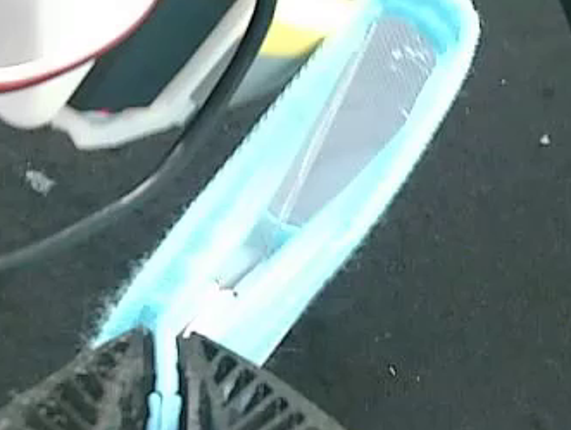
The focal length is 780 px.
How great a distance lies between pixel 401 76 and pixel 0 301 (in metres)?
0.20

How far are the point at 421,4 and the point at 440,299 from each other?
0.24 m

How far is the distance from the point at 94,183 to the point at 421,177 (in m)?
0.18

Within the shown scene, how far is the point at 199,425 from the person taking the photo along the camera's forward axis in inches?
4.57

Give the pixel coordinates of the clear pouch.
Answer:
(364, 128)

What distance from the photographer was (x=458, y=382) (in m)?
0.41

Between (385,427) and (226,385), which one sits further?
(385,427)

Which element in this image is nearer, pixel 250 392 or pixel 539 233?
pixel 250 392

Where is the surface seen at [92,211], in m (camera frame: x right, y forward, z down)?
(-0.087, 0.347, -0.002)

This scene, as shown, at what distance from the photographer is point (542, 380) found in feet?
1.41

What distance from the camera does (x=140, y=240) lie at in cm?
35.4

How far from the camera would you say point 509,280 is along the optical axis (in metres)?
0.44

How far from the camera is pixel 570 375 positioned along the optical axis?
1.439ft

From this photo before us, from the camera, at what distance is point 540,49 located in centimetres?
49.8

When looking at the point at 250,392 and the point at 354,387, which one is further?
the point at 354,387

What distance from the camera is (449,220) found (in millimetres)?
433

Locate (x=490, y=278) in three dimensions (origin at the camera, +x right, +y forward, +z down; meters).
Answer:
(0.110, 0.434, 0.034)

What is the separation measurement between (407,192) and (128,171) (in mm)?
153
